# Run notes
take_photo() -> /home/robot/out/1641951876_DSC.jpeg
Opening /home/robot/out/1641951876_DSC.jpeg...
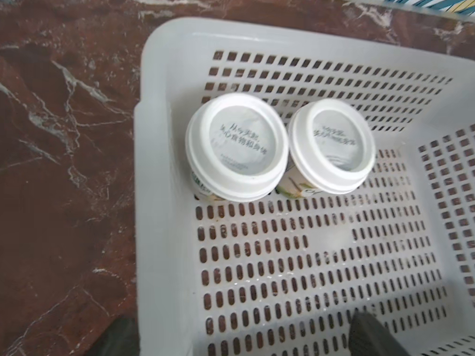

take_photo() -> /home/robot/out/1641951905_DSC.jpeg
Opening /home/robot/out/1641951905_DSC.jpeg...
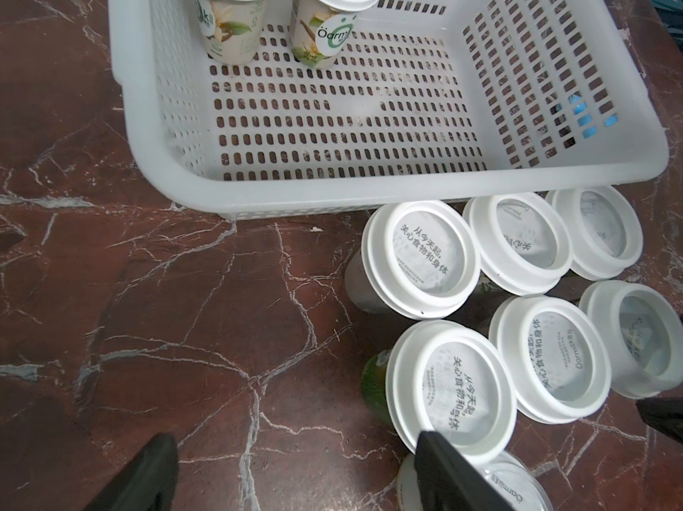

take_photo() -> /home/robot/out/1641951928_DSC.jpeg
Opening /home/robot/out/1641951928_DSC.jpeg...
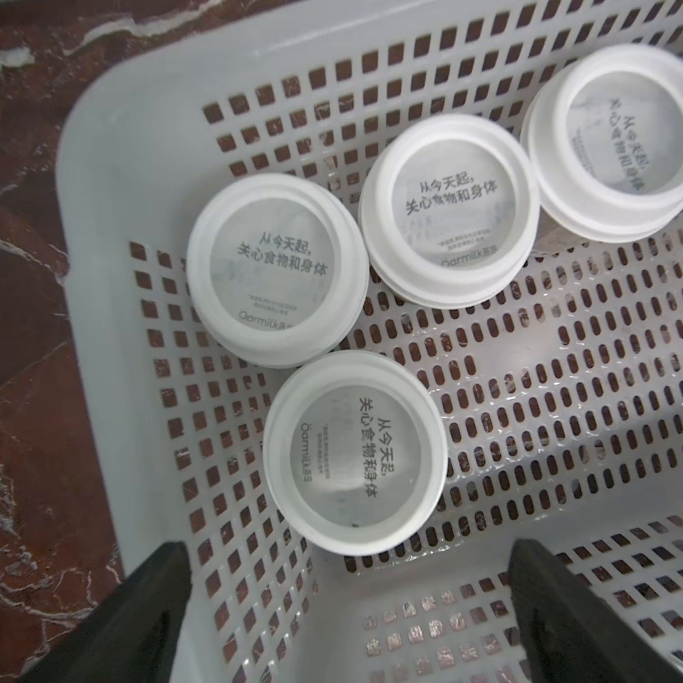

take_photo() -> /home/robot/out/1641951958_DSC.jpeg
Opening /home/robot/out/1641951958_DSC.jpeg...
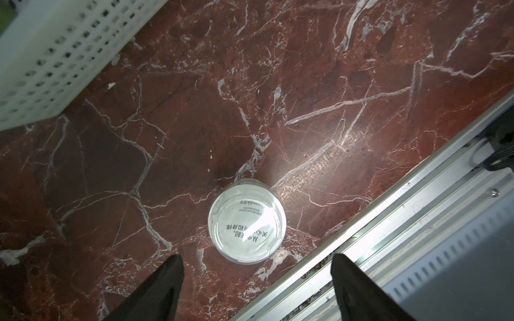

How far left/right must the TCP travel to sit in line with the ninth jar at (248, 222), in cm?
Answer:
Roughly 0.8 centimeters left for the ninth jar at (248, 222).
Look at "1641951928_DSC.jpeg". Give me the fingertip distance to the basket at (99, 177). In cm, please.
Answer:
About 13.7 centimeters straight-line.
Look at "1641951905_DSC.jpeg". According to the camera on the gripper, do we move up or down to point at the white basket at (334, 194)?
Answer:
Up, in the camera frame.
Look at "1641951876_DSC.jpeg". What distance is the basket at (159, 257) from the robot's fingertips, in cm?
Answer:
6.5 centimeters, roughly.
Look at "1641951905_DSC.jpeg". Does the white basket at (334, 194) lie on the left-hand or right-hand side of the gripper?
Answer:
The white basket at (334, 194)? right.
